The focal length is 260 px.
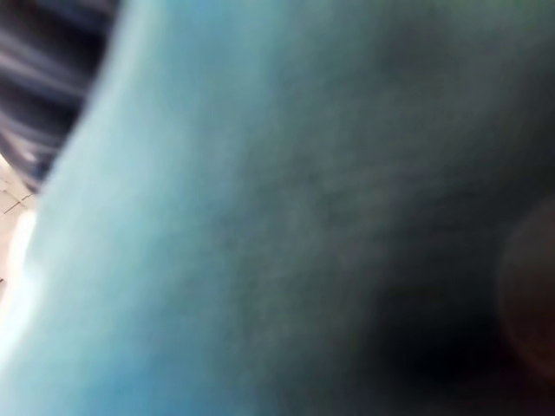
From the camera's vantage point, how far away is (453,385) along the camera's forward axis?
0.030m

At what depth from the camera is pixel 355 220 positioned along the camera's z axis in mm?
37

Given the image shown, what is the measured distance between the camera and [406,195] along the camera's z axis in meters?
0.036

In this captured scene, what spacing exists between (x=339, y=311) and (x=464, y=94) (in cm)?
3.9

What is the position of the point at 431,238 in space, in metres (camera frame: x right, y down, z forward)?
(0.021, 0.003, 0.034)

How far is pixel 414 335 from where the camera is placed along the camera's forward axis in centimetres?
3.2

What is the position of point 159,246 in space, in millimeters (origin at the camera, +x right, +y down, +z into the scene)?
(-17, 4, 41)

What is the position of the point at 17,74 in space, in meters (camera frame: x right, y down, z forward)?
(-0.051, -0.029, 0.052)

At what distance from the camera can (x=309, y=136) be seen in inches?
1.54

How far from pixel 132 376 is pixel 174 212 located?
0.024 meters

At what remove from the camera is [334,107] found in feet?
0.125

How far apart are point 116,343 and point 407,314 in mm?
40

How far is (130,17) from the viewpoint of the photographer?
81 mm

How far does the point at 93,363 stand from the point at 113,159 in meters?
0.031

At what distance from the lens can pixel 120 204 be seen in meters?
0.042

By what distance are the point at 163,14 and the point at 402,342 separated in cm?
6.2

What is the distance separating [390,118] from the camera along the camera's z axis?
38mm
